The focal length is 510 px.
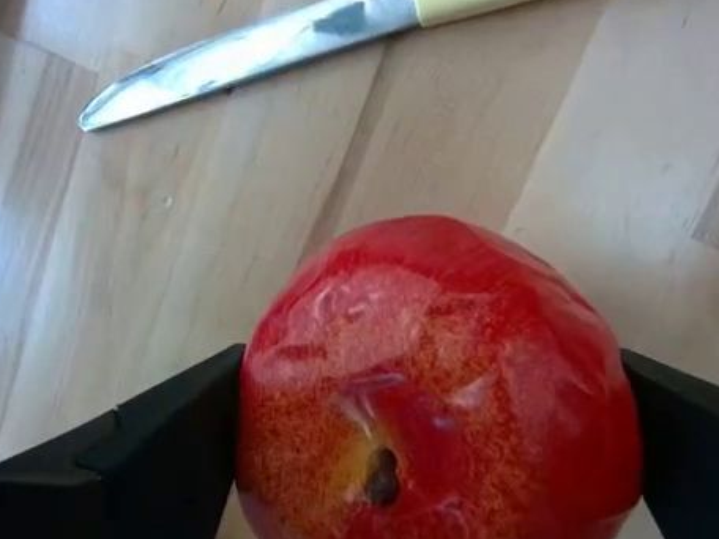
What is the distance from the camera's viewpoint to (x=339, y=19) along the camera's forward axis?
5.42 inches

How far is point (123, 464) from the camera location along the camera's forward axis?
62 millimetres

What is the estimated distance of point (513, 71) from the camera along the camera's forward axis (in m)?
0.131

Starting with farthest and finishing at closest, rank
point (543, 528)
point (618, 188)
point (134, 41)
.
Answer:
point (134, 41) → point (618, 188) → point (543, 528)

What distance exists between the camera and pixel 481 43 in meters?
0.132

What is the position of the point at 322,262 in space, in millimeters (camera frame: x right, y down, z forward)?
(-7, -1, 92)

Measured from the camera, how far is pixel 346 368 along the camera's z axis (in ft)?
0.268

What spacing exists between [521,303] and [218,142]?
10.8 centimetres

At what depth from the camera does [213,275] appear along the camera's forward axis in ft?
0.517

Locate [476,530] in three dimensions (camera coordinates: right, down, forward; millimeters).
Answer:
(17, 38, 72)

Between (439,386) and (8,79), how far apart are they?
0.172 m

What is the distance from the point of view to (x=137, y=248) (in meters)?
0.163

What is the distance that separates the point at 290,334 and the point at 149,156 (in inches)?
3.89

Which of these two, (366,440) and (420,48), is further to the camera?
(420,48)

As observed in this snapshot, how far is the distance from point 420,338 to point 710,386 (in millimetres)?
51

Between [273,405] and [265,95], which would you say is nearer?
[273,405]

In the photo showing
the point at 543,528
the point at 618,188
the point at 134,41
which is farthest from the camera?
the point at 134,41

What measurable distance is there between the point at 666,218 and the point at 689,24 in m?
0.047

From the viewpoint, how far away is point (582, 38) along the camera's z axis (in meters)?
0.126

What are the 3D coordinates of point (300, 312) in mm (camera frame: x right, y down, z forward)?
(-10, 8, 89)

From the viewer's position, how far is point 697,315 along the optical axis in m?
0.127

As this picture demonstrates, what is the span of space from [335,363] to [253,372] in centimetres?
1.7

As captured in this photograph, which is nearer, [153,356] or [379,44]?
[379,44]
